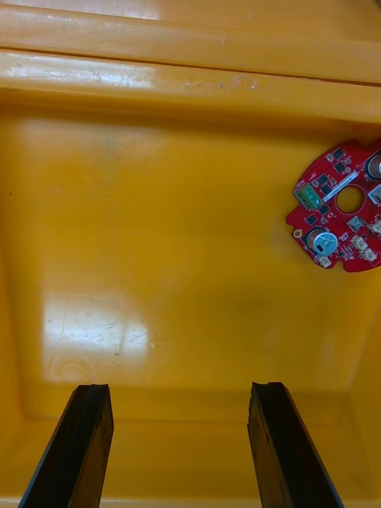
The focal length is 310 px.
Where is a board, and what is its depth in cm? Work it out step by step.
Position in the image: (338, 210)
Edges: (333, 148), (333, 266)
Apparent size = 266 − 148 = 118 px
Physical size ≈ 8.2 cm
Depth = focal length × physical size ÷ apparent size = 310 × 8.2 ÷ 118 = 21.5 cm
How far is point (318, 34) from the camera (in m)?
0.186
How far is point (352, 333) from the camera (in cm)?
26.5
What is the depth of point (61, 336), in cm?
25.8
